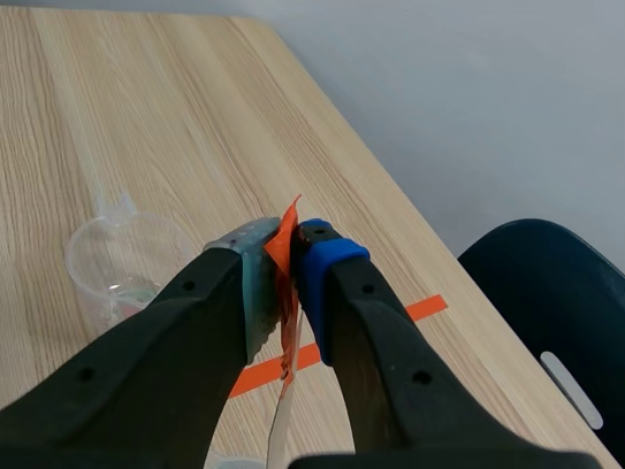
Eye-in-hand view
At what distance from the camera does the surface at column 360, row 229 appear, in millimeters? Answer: 582
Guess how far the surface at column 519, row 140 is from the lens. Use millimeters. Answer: 977
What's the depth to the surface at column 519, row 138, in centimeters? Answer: 97.5
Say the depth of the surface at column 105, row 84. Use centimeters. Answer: 62.7
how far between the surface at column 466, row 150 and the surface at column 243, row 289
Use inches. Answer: 39.7
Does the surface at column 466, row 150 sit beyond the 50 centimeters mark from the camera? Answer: yes
